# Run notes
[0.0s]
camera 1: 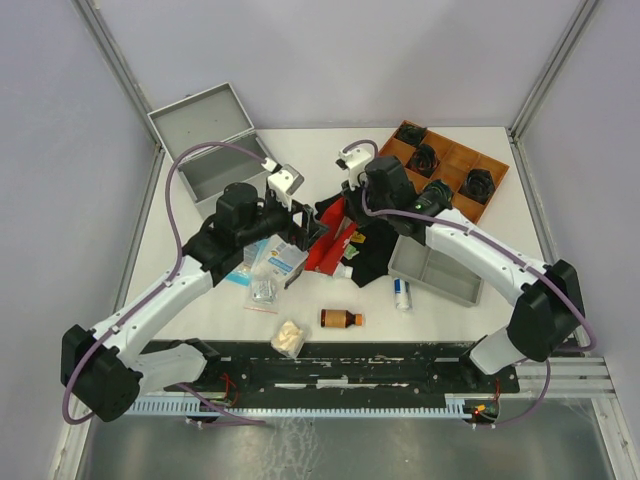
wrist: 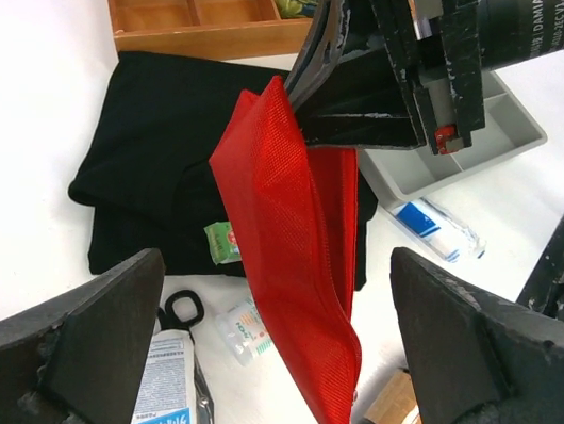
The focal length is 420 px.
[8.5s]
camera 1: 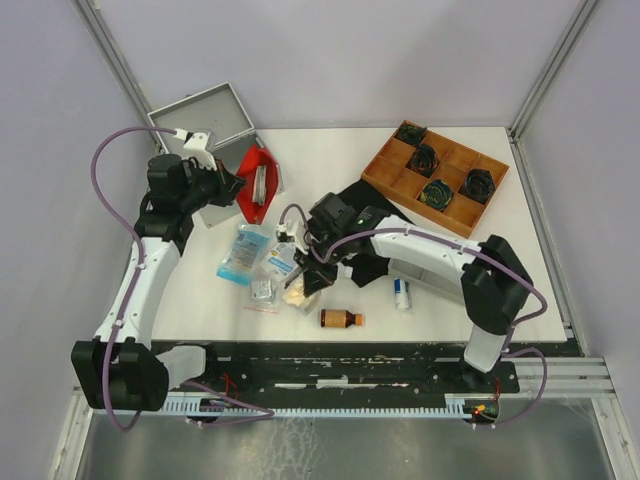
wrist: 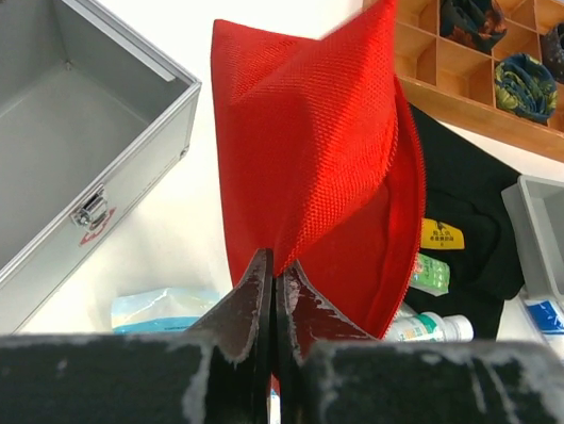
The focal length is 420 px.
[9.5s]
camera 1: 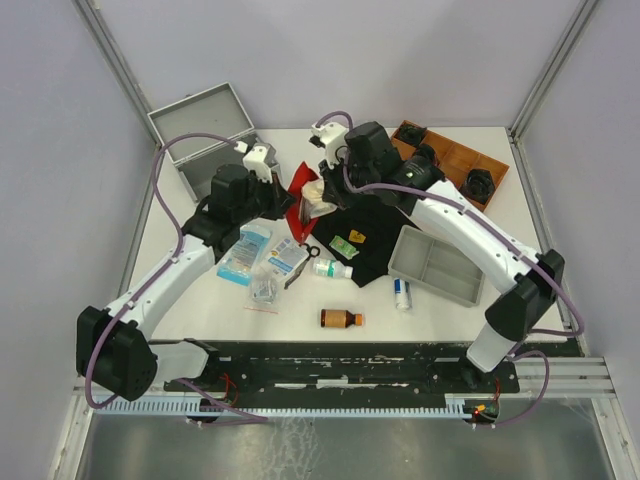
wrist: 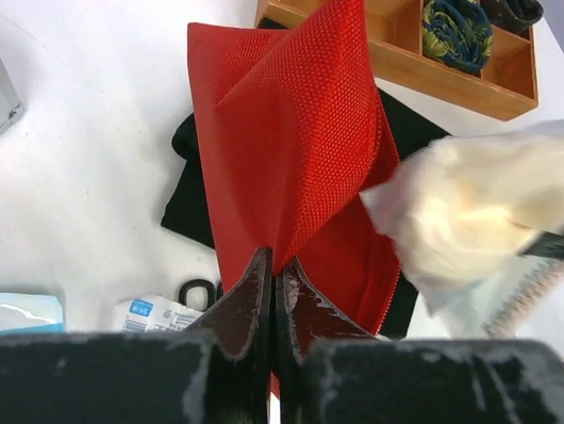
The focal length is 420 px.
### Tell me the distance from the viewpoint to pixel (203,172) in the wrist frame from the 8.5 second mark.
Roughly 42.7 centimeters.

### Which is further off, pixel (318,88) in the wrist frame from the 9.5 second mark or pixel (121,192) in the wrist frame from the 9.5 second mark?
Pixel (121,192) in the wrist frame from the 9.5 second mark.

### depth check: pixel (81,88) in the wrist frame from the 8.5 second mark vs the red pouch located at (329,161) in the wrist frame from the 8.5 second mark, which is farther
Pixel (81,88) in the wrist frame from the 8.5 second mark.

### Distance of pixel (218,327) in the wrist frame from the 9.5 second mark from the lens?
Roughly 8.1 centimeters.

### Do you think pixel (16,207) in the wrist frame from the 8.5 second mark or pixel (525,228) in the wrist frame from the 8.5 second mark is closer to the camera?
Pixel (16,207) in the wrist frame from the 8.5 second mark.

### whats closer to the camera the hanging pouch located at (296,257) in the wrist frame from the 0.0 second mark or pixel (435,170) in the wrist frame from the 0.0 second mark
The hanging pouch located at (296,257) in the wrist frame from the 0.0 second mark.

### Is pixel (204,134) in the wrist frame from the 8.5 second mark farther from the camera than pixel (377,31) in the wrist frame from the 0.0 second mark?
Yes.

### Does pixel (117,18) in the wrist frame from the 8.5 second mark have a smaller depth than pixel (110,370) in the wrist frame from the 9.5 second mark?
No.

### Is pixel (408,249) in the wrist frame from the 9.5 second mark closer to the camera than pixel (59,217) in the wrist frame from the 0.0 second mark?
Yes.

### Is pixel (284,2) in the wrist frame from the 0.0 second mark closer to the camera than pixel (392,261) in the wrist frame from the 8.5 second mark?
No.

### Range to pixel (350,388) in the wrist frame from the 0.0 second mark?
Roughly 18.6 centimeters.

